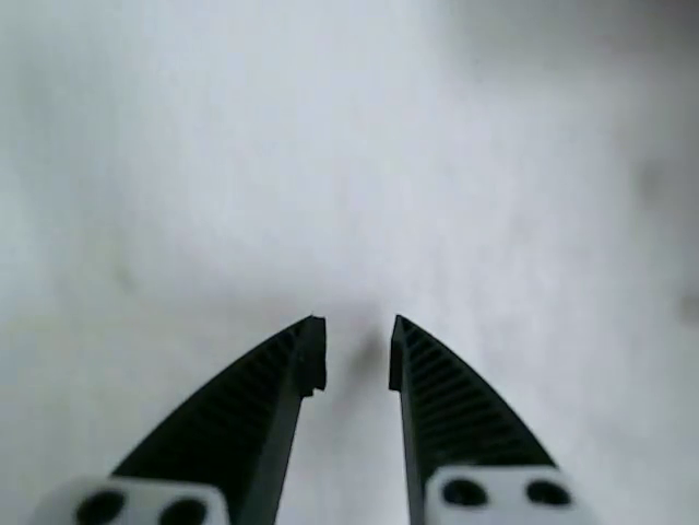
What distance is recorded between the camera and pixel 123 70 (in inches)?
5.54

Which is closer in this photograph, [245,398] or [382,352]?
[245,398]

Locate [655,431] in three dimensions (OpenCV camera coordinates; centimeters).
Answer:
(7.8, 4.3, 12.5)

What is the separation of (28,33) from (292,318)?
11.4 cm

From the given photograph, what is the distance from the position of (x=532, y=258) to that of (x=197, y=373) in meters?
0.096

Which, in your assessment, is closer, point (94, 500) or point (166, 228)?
point (94, 500)

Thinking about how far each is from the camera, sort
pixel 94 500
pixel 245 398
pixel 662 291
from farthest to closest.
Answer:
pixel 662 291 > pixel 245 398 > pixel 94 500

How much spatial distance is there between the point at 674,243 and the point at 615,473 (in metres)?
0.060

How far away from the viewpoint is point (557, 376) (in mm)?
128

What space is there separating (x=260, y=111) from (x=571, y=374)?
0.356 feet

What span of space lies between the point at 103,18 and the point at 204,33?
0.031 meters

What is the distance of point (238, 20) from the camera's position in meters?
0.137

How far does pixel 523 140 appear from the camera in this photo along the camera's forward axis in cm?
12.9

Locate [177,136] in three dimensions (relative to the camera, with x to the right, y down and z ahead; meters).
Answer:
(-0.048, -0.036, 0.139)

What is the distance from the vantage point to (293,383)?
0.110 meters

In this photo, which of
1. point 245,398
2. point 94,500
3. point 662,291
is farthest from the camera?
point 662,291

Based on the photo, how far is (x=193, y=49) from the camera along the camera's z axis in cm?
13.8

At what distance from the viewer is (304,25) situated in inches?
5.31

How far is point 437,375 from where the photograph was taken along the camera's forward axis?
0.343ft

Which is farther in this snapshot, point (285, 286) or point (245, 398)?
point (285, 286)

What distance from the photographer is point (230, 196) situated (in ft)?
0.450

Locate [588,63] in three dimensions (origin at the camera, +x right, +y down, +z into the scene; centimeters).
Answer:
(6.1, -5.1, 12.7)

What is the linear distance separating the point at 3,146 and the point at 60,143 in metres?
0.018
